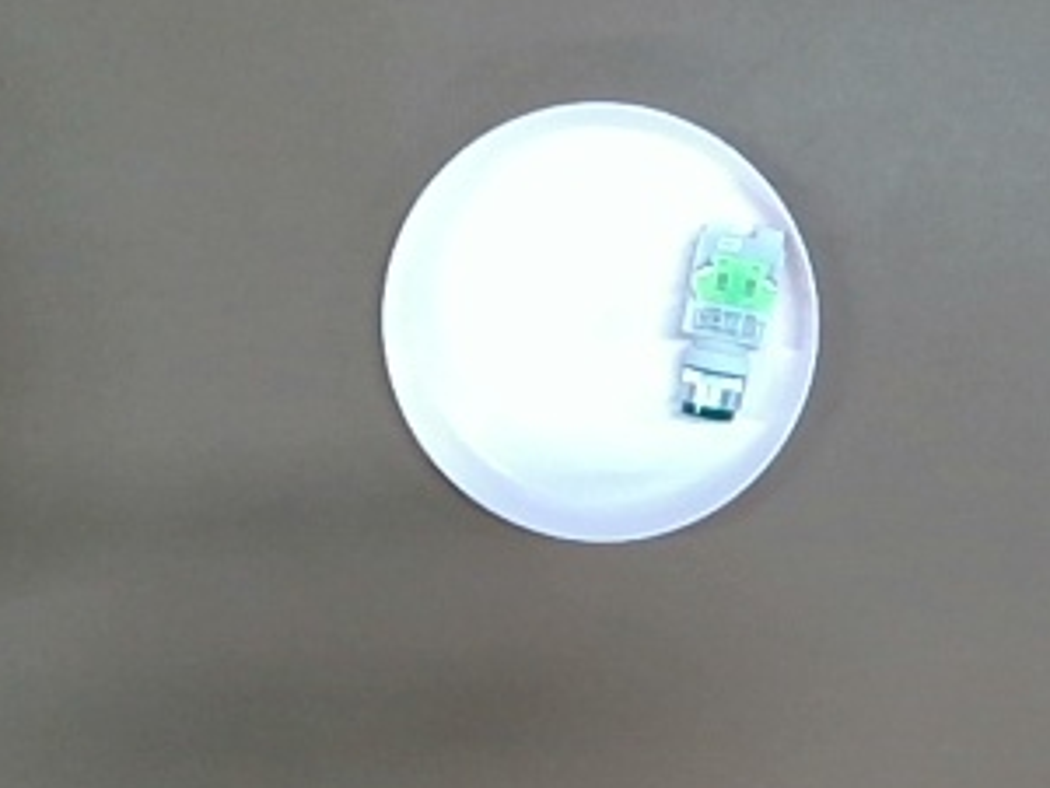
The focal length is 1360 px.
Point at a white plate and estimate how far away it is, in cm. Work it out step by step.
Location: (537, 278)
Opposite edges: (445, 167), (754, 476)
Apparent size = sqrt((754 - 445)^2 + (476 - 167)^2) = 437 px
Real size: about 18.4 cm
Depth = focal length * real size / apparent size = 1360 * 18.4 / 437 = 57.3 cm
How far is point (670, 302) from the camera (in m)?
0.582
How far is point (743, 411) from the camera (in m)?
0.582
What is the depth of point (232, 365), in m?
0.590
